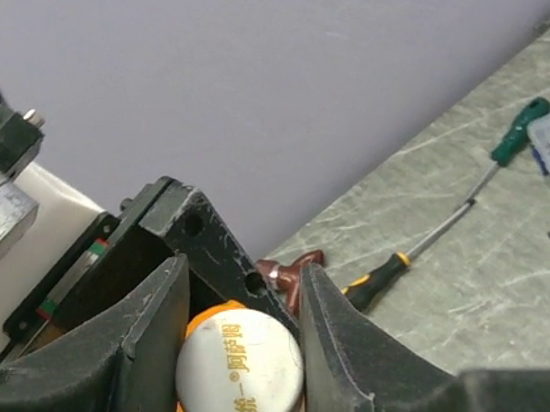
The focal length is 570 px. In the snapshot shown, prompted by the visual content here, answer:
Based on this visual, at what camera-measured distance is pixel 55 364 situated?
0.263 feet

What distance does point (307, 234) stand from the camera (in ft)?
2.310

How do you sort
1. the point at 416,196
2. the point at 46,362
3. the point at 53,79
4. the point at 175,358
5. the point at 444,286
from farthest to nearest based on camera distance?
the point at 416,196
the point at 444,286
the point at 53,79
the point at 175,358
the point at 46,362

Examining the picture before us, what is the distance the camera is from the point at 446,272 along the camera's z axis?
22.93 inches

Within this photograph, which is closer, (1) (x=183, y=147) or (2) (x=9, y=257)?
(2) (x=9, y=257)

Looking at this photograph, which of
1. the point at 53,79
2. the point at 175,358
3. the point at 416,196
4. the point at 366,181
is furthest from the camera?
the point at 366,181

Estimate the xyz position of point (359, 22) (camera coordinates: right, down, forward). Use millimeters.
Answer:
(92, -201, 625)

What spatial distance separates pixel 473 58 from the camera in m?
0.717

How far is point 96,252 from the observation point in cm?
18.2

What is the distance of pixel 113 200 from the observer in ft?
2.003

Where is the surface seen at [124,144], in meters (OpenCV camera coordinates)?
(-0.156, -0.063, 0.584)

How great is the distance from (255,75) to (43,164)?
0.768ft

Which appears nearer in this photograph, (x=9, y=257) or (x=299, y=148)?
(x=9, y=257)

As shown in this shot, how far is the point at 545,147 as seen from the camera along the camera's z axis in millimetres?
564

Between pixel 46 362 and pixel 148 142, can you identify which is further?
pixel 148 142

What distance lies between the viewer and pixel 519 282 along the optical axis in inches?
21.26

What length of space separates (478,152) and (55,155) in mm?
458

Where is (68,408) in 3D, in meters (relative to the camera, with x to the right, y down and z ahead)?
(-0.023, 0.022, 0.063)

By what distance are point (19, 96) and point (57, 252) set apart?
0.393m

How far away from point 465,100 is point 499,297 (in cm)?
27.4

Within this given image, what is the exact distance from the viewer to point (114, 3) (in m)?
0.511

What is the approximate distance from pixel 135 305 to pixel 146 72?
0.481 m

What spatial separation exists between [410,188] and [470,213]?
0.082m
